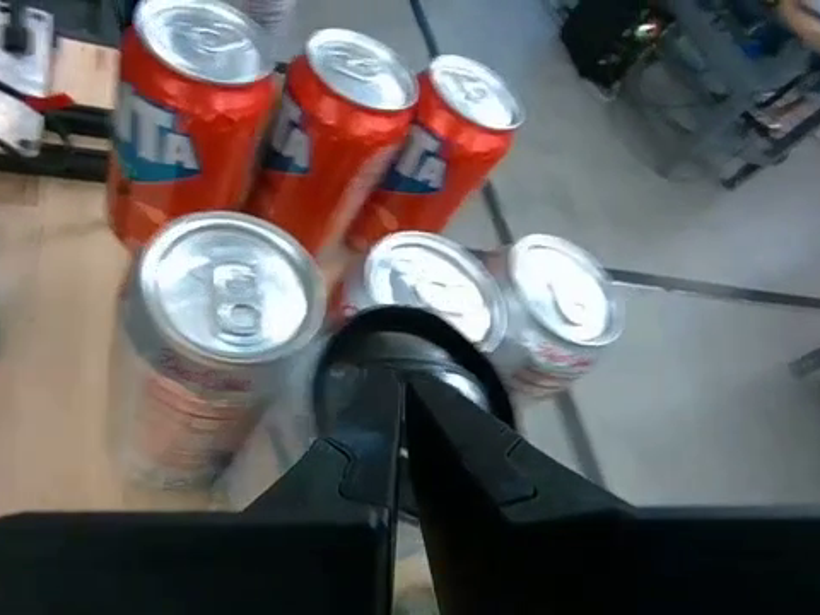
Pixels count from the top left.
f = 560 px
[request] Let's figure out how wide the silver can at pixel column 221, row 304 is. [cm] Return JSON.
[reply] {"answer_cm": 5.3}
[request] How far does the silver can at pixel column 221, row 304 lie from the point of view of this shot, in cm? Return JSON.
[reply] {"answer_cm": 16.1}
